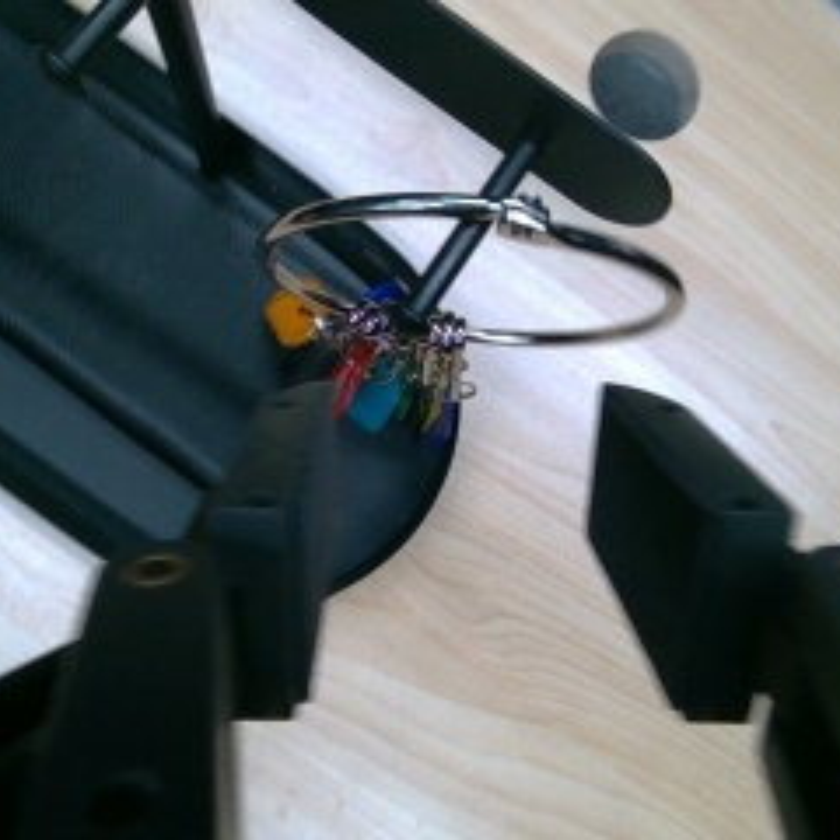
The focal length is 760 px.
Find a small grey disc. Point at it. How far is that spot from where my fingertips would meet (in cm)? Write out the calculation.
Where the fingertips would meet: pixel (461, 464), depth ≈ 11.2 cm
Small grey disc: pixel (642, 82), depth ≈ 32.9 cm
Ahead = object depth - fingertip depth = 32.9 - 11.2 = 21.7 cm
Right of the fingertips ≈ 9.6 cm
Down from the fingertips ≈ -15.3 cm
Straight-line distance = √(ahead² + right² + down²) = √(21.7² + 9.6² + (-15.3)²) = 28.2 cm
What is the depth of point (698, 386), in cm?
32.5
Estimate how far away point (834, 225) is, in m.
0.336
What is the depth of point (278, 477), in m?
0.082
